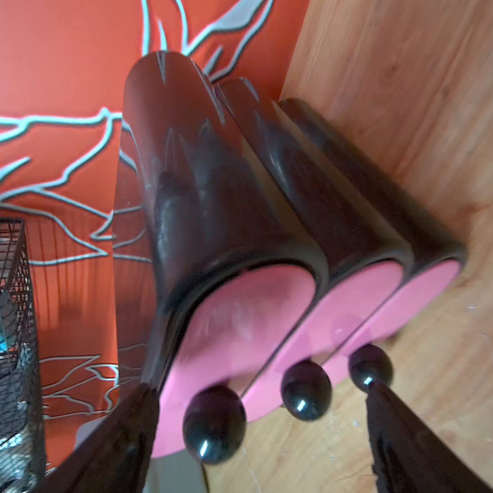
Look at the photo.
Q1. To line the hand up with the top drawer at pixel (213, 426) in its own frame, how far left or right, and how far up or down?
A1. Shift 2.2 cm left and 4.0 cm down.

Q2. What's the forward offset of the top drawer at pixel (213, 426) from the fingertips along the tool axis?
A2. Roughly 1.5 cm.

